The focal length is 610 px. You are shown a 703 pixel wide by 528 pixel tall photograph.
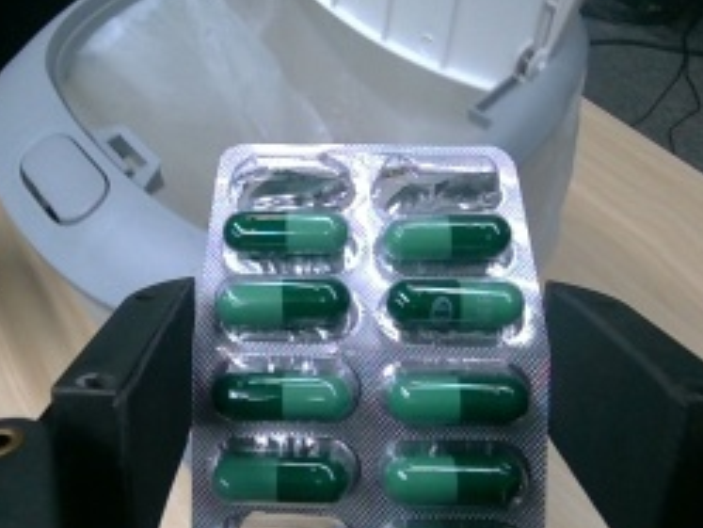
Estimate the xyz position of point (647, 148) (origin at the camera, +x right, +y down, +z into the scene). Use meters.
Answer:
(0.237, -0.093, 0.512)

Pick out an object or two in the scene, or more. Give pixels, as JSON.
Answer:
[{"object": "blister pack", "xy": [368, 362]}]

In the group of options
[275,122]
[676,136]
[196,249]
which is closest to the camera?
[196,249]

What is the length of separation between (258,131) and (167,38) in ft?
0.197

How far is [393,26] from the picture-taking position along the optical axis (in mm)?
254

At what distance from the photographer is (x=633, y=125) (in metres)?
1.413

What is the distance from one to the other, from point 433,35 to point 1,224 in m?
0.431

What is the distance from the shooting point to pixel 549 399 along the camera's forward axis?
0.090 m

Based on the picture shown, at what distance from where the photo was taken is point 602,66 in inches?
60.07

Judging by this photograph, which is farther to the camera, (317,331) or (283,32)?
(283,32)

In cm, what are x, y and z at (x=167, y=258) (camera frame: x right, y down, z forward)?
(-5.2, -0.2, 17.0)

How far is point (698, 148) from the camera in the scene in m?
1.365

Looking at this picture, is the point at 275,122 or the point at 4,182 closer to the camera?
the point at 4,182

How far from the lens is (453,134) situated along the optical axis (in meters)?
0.265

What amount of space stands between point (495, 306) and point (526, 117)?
120 millimetres

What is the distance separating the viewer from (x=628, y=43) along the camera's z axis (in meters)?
1.560

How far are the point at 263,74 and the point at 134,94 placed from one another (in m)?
0.063

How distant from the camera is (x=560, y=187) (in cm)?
23.9
